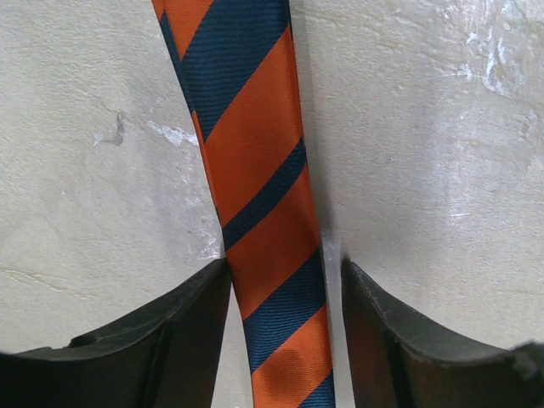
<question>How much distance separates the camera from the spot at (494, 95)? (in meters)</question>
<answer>0.113 meters</answer>
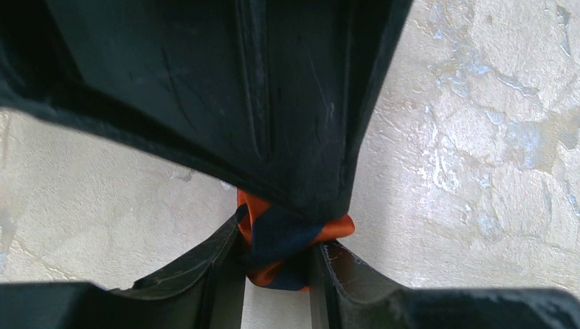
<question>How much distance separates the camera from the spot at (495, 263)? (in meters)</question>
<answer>0.154 meters</answer>
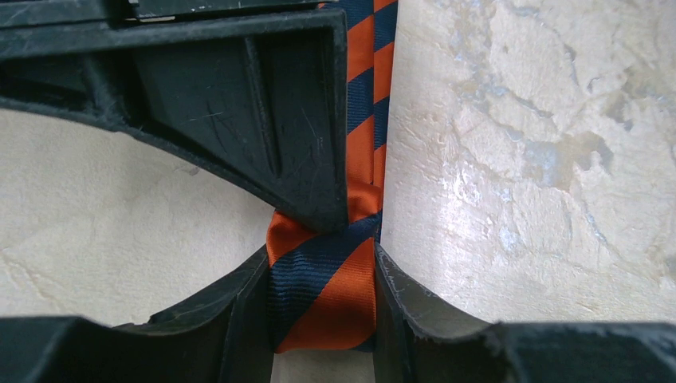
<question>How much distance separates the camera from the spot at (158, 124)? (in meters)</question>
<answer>0.090 meters</answer>
